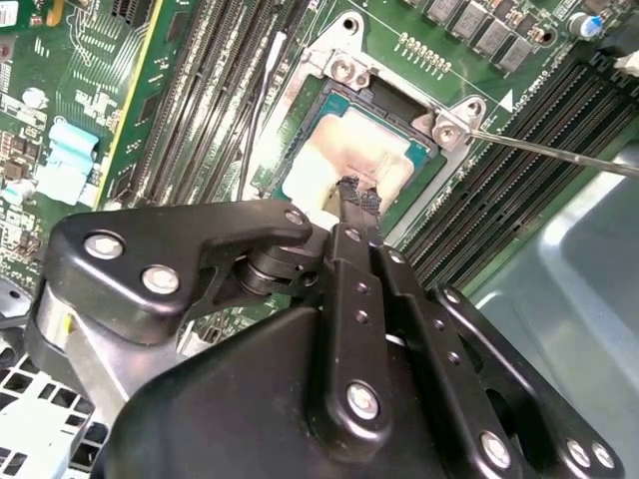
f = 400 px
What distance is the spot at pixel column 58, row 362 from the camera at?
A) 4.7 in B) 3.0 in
B
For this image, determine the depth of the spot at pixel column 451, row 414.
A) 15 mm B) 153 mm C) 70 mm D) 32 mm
C
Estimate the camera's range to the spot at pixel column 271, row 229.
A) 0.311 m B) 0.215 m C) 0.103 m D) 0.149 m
C
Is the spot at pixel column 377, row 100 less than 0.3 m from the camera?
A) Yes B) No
A
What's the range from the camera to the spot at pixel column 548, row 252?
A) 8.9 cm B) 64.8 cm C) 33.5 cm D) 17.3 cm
D
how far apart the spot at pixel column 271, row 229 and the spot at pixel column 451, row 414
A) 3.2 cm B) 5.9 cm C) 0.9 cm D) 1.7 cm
B
